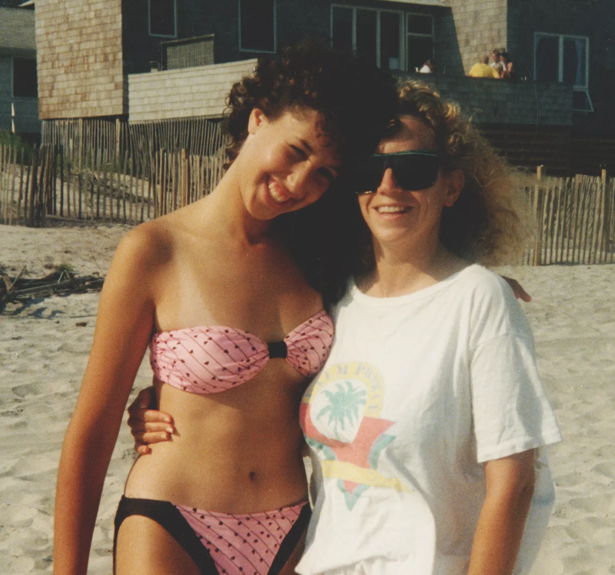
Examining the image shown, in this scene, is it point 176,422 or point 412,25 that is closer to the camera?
point 176,422

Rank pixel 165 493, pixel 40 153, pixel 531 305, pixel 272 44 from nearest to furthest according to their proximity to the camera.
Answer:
pixel 165 493 < pixel 531 305 < pixel 40 153 < pixel 272 44

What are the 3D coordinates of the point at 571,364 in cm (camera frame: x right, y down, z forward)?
(230, 68, 801)

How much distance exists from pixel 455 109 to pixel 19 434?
179 inches

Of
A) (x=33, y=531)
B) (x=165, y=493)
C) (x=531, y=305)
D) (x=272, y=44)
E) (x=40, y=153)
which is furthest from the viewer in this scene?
(x=272, y=44)

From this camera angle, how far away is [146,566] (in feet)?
6.21

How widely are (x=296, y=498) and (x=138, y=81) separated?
21240 millimetres

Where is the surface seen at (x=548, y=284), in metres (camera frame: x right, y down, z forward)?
(3.41, -0.04, 13.07)

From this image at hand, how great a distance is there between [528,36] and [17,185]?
14539 millimetres

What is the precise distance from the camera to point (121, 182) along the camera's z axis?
1736 centimetres

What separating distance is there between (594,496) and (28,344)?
5.43 meters

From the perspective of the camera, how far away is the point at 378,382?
1872mm

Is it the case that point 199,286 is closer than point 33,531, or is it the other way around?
point 199,286

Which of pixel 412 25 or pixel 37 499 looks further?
pixel 412 25

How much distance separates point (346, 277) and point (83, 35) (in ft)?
77.4

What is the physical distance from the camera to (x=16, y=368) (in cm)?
756

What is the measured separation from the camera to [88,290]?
36.4 feet

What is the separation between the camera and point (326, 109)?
2027mm

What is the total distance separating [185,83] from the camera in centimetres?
2088

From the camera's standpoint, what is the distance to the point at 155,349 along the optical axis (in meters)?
2.10

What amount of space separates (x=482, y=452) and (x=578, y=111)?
25575 millimetres

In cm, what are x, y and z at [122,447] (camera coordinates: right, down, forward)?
(-117, 101, 578)

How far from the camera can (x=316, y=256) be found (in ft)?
7.37
